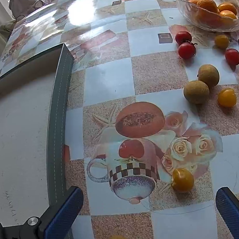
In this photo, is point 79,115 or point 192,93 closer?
point 192,93

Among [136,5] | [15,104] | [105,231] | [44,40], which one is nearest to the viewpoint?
[105,231]

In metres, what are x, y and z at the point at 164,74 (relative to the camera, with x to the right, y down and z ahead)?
(0.053, -0.057, 0.187)

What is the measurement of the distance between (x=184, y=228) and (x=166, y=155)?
0.257 feet

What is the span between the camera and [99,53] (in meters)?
0.230

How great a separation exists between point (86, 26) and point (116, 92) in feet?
0.591

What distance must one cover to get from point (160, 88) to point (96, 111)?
0.265ft

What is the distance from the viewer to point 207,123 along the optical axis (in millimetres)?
152

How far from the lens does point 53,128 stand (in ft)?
0.561

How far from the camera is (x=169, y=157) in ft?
0.492

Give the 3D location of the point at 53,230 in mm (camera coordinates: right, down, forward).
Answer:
(-38, 55, 64)

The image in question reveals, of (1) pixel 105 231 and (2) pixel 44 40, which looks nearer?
(1) pixel 105 231

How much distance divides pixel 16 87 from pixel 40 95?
0.088 meters

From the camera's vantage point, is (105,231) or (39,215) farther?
(39,215)

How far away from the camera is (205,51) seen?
7.36 inches

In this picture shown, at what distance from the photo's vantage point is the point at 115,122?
0.180 metres

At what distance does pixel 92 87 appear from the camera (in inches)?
8.15

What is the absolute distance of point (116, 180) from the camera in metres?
0.156

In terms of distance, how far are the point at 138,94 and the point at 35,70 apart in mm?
192

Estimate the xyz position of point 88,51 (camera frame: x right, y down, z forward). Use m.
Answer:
(-0.053, -0.109, 0.239)

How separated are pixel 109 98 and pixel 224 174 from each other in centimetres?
15.6

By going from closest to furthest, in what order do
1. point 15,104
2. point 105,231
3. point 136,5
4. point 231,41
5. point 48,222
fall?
point 48,222
point 105,231
point 231,41
point 15,104
point 136,5

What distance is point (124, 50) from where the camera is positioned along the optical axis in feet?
0.719
